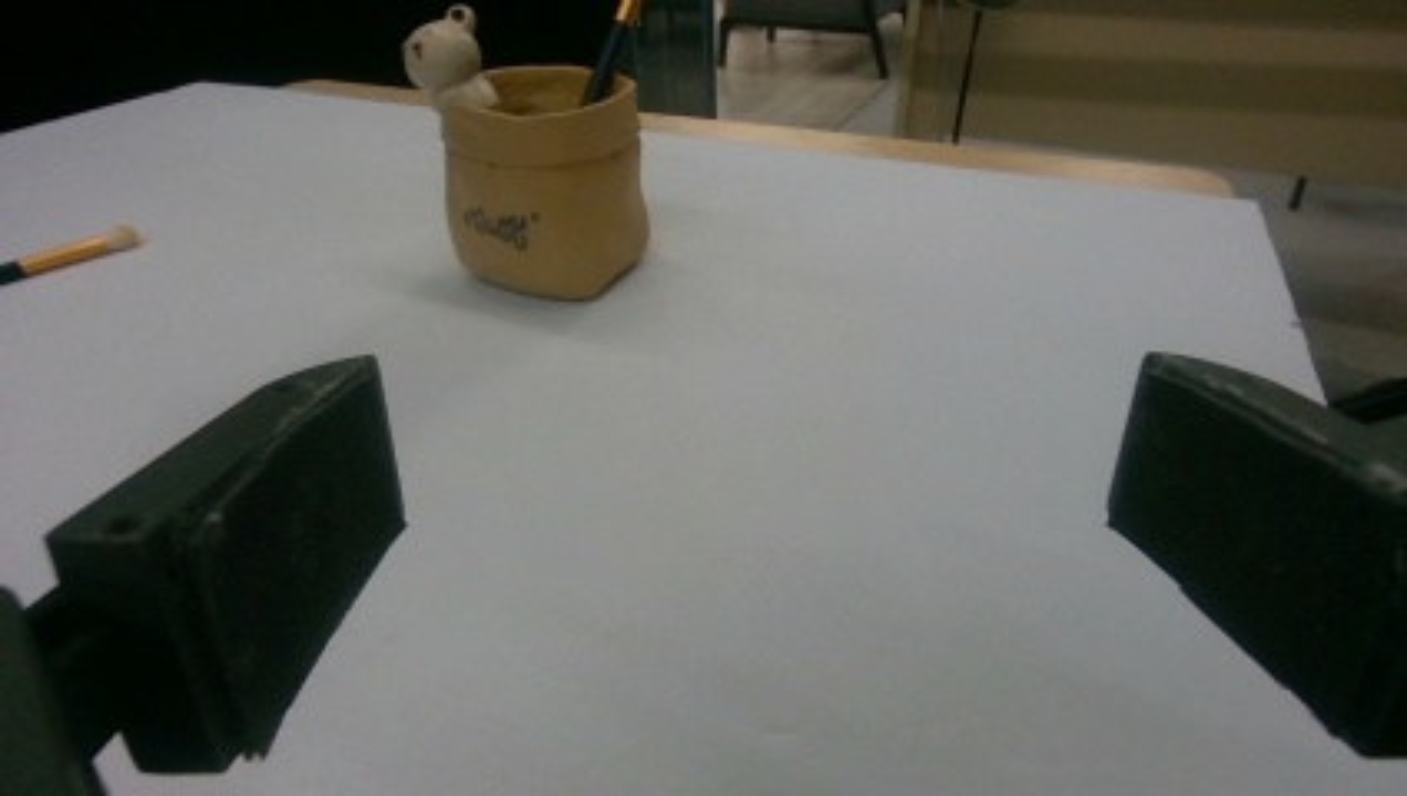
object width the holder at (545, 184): 7.8 cm
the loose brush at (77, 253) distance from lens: 34.8 cm
